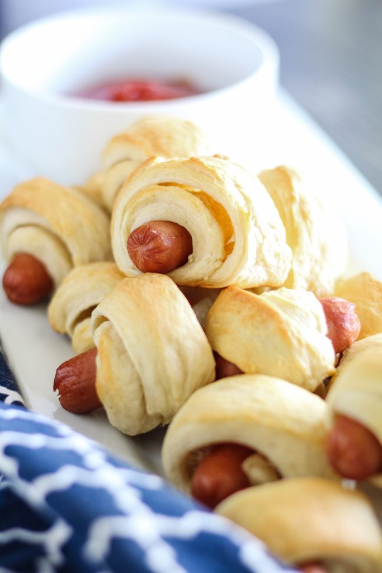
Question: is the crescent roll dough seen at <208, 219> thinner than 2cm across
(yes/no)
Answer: no

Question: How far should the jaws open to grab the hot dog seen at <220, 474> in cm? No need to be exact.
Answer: 2

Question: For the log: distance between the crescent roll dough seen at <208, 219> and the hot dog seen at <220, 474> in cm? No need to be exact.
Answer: 8

